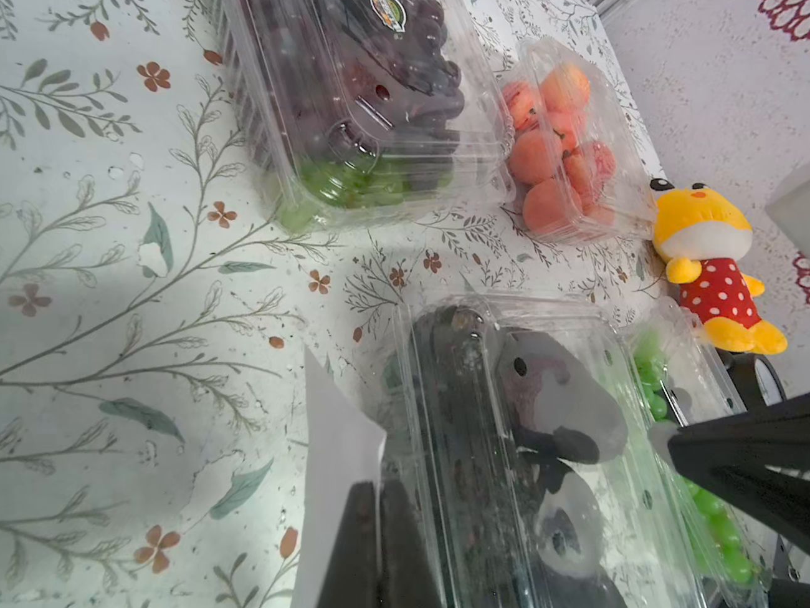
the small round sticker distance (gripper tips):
202 mm.
